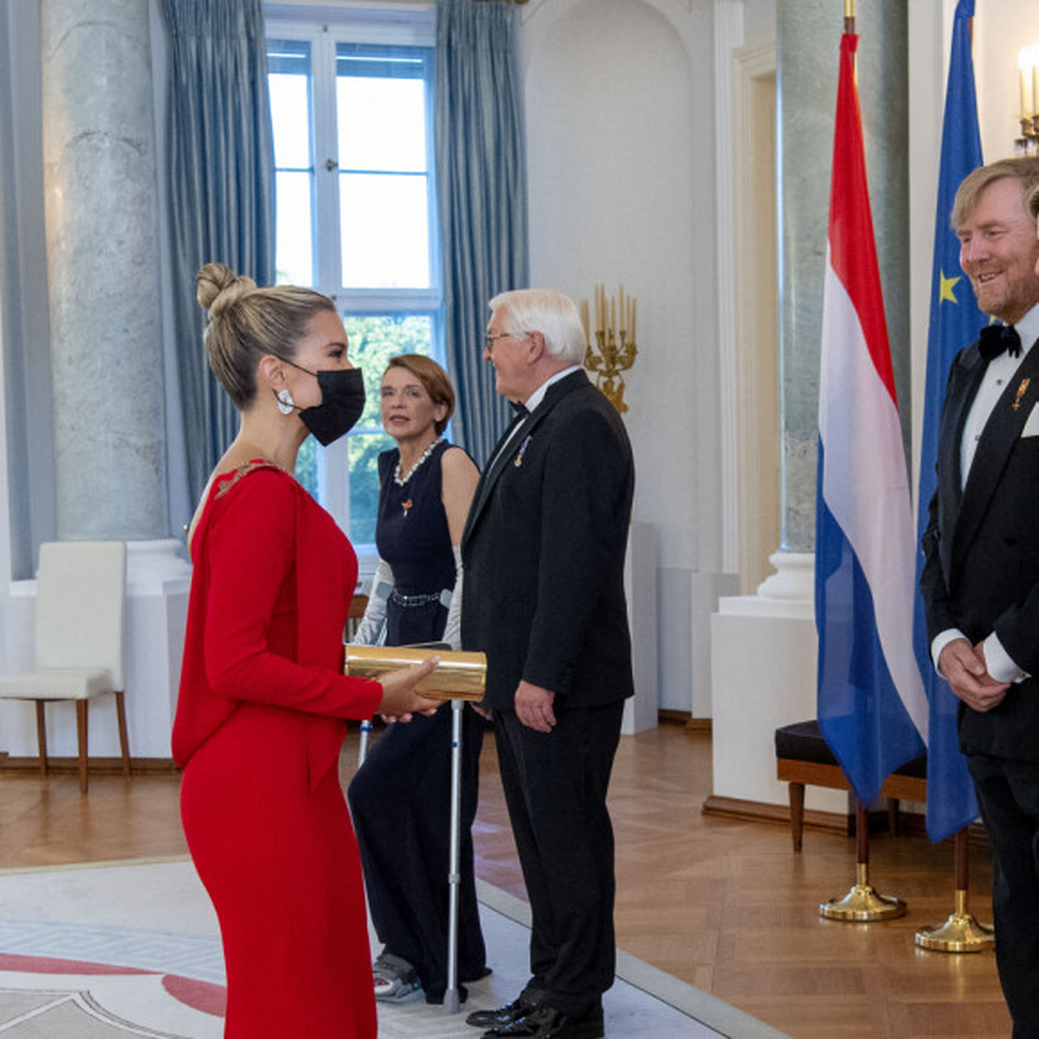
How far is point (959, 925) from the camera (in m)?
4.109
